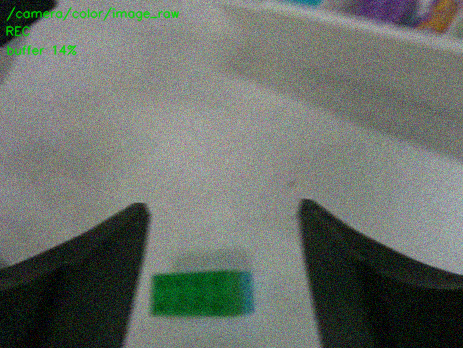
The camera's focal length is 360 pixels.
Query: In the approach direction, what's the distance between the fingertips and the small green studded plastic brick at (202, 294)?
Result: 0.009 metres
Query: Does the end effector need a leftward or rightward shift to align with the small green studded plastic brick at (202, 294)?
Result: Left
